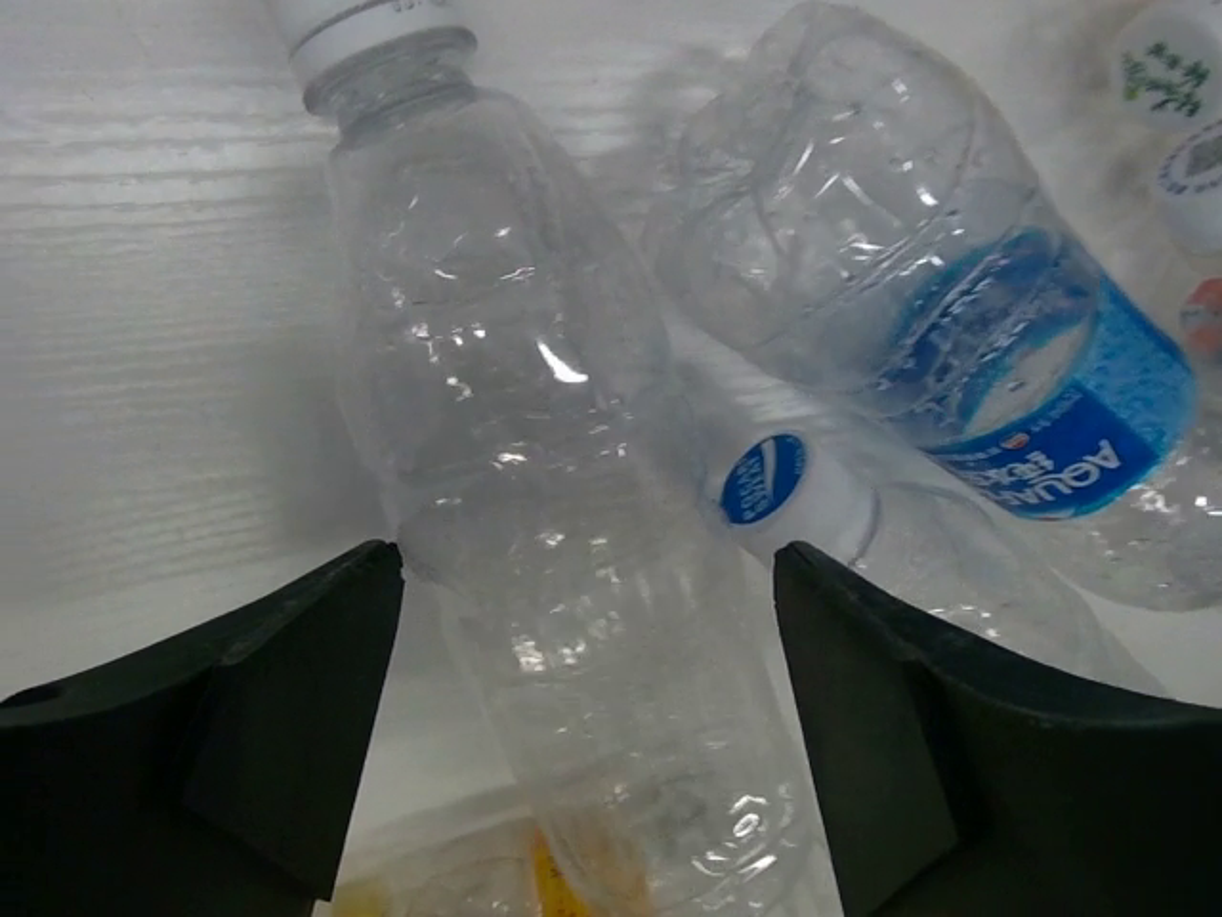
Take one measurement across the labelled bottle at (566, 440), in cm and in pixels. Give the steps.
Physical size ≈ 7.3 cm
Endpoints: (384, 498), (685, 404)
Size in the image = √((685 - 384)² + (498 - 404)²) = 315 px
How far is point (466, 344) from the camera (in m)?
0.14
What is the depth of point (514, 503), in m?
0.15
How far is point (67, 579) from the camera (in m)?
0.16
